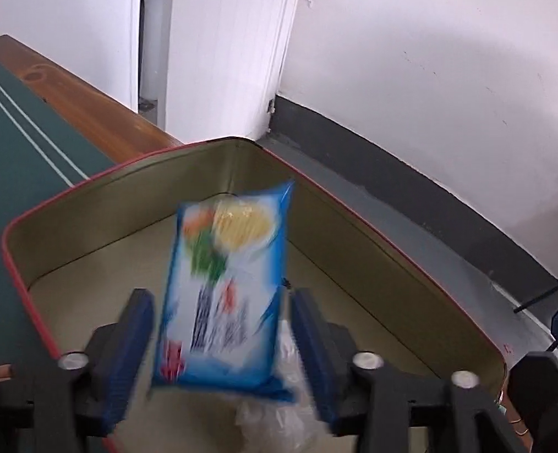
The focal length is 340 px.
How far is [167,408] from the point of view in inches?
6.01

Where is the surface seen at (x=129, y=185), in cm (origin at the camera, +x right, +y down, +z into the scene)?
(-9.0, -2.4, 18.9)

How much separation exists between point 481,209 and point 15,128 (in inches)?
62.87

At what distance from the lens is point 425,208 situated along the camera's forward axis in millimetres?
1493

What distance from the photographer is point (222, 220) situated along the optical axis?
0.12 m

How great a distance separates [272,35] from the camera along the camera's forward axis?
1231mm

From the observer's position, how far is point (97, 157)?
0.26m

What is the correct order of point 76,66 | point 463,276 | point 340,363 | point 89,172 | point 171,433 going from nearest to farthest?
point 340,363
point 171,433
point 89,172
point 76,66
point 463,276

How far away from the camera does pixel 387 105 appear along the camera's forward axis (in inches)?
52.54

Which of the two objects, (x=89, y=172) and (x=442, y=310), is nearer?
(x=442, y=310)

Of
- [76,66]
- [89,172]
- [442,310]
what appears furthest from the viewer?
[76,66]

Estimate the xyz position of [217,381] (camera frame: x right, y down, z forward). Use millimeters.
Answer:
(-18, 49, 97)

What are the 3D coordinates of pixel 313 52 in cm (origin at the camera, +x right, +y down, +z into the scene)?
(17.8, -76.6, 136.7)

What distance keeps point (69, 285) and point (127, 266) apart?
0.04 metres

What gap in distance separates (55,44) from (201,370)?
0.79 m

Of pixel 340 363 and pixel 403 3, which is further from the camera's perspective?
pixel 403 3

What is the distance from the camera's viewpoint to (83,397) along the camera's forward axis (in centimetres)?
6.3

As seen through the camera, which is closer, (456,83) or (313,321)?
(313,321)

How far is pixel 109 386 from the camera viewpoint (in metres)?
0.07

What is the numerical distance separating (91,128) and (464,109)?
4.357ft

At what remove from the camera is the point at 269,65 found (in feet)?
4.44

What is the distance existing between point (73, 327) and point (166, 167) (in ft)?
0.38

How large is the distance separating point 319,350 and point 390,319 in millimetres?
150
